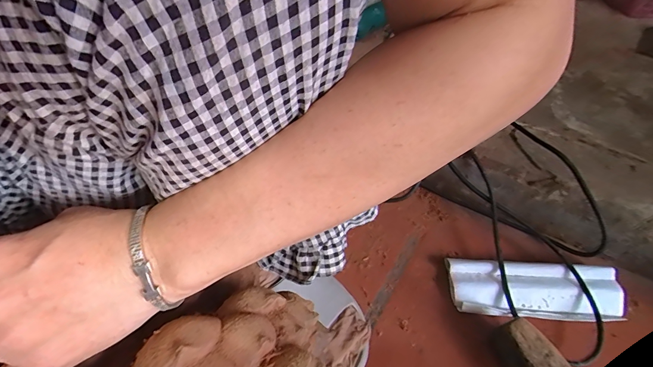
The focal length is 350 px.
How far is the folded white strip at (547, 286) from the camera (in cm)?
45.7
